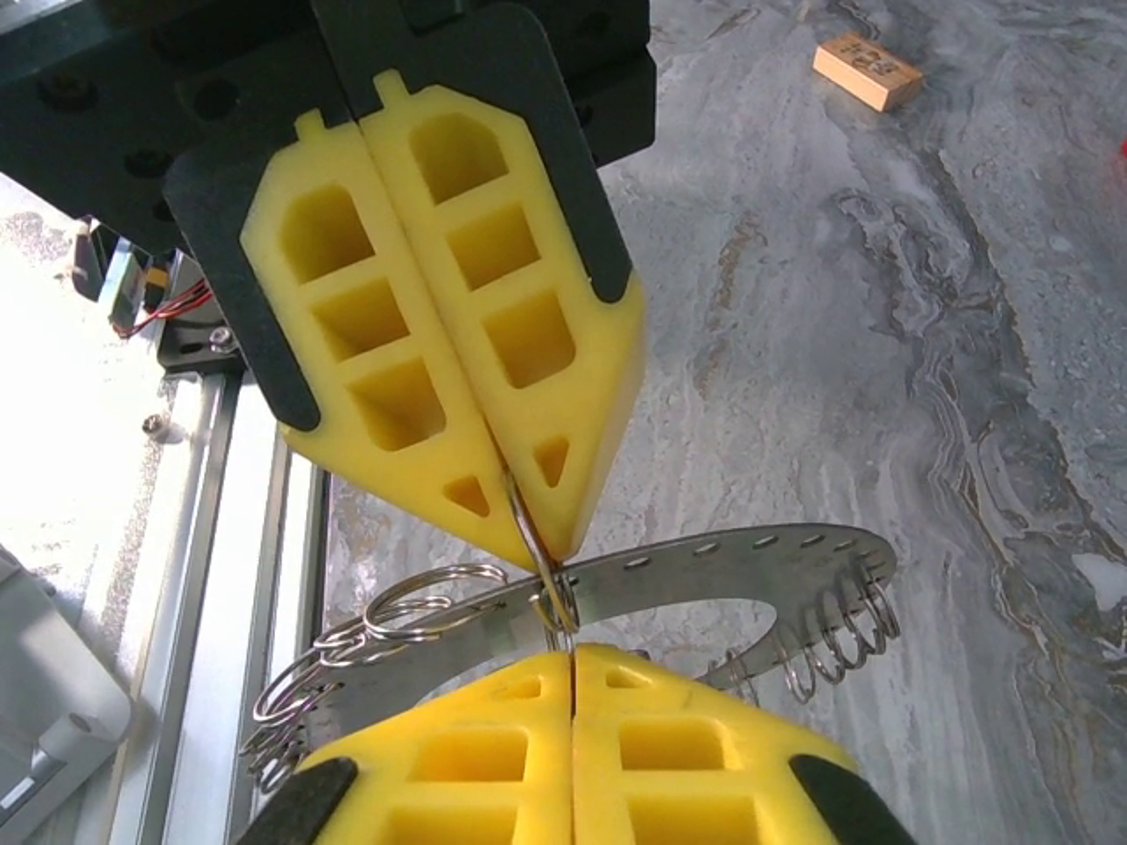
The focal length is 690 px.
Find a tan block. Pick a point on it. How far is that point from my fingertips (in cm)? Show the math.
Where the fingertips would meet: pixel (573, 683), depth ≈ 9.3 cm
Tan block: pixel (883, 80), depth ≈ 40.1 cm
Forward = object depth − fingertip depth = 40.1 − 9.3 = 30.8 cm
Right of the fingertips ≈ 18.6 cm
Down from the fingertips ≈ -23.8 cm
Distance = √(forward² + right² + down²) = √(30.8² + 18.6² + (-23.8)²) = 43.1 cm
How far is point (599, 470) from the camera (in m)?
0.096
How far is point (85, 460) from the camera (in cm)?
31.0
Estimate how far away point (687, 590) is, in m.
0.122
